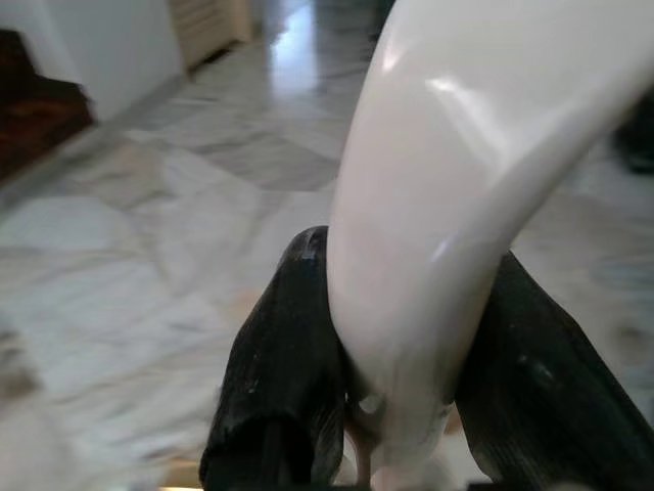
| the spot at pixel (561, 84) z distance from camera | 6.2cm. |
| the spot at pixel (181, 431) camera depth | 85.6cm. |
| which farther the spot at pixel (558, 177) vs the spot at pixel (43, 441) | The spot at pixel (43, 441). |
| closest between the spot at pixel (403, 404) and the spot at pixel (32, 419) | The spot at pixel (403, 404). |
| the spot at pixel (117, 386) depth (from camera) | 91.9cm. |
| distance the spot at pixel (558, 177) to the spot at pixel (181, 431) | 94.4cm. |
